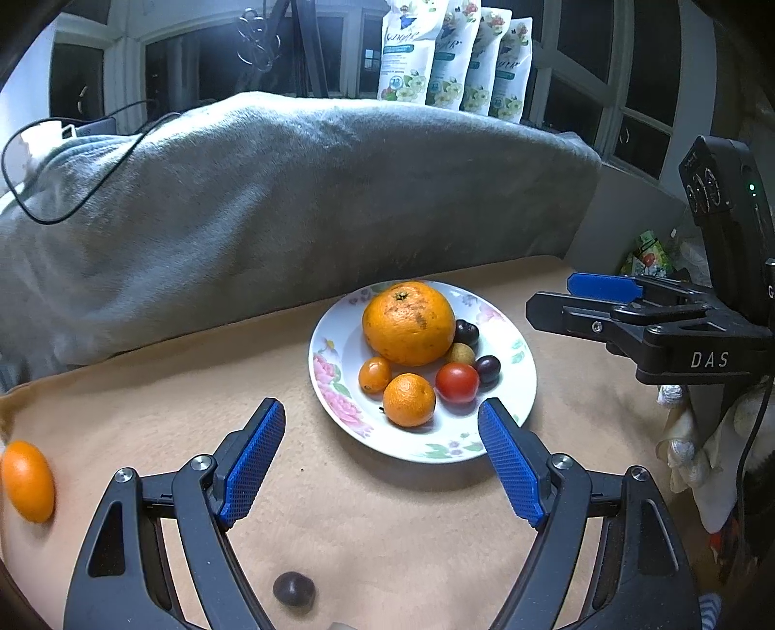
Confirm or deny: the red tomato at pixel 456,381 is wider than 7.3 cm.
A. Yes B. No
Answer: B.
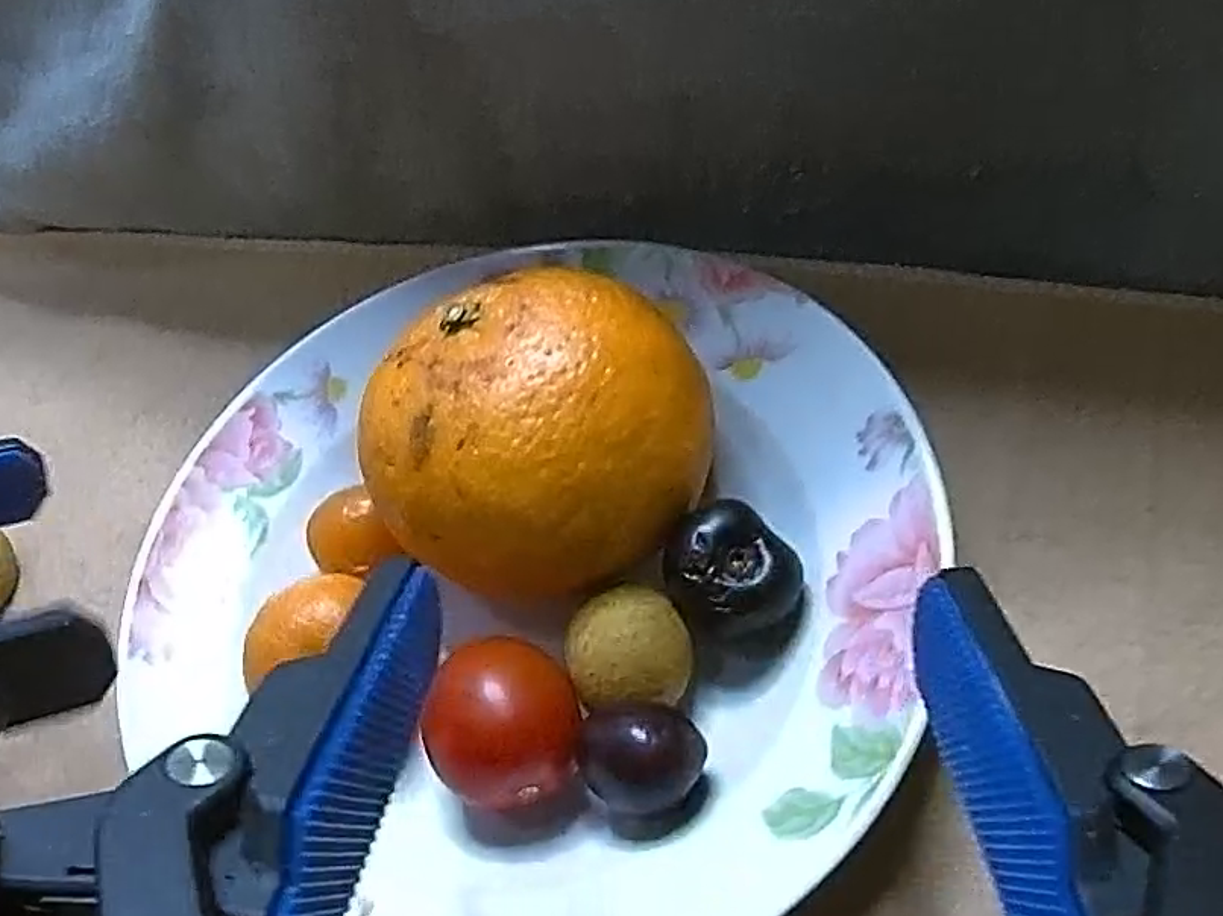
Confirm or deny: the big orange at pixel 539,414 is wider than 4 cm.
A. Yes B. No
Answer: A.
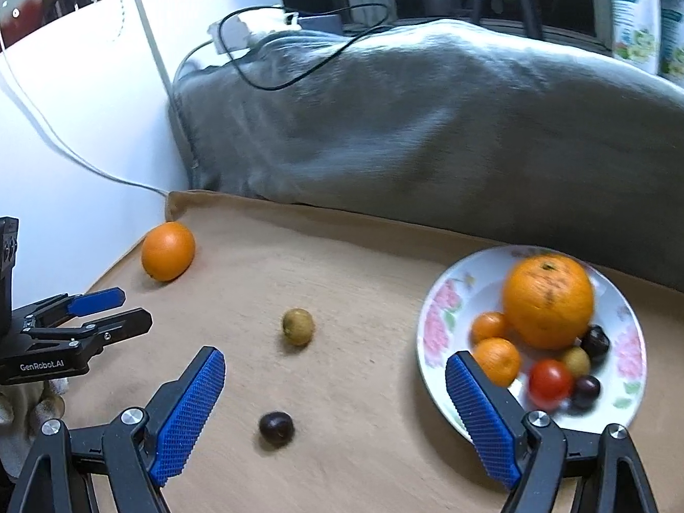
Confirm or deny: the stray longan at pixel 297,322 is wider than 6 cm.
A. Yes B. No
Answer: B.
